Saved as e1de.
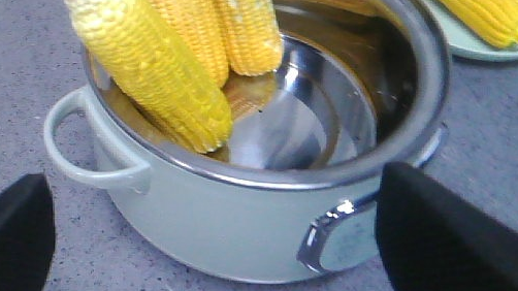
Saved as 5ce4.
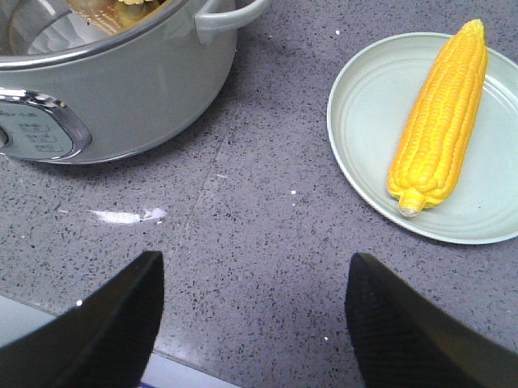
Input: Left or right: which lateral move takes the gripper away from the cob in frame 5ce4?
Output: left
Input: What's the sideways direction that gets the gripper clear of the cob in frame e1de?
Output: right
